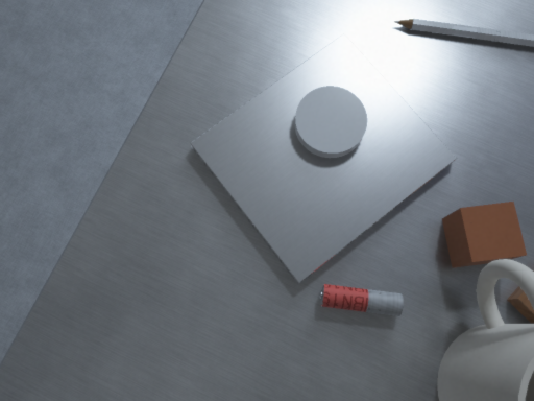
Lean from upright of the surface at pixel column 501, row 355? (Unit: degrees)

0

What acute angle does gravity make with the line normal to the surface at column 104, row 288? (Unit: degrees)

0

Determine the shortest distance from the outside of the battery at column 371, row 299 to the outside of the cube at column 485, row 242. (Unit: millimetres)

41

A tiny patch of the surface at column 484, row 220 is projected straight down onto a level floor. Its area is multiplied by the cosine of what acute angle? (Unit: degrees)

0

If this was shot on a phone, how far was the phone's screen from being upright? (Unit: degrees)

76

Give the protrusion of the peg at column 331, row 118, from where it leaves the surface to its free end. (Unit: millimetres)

10

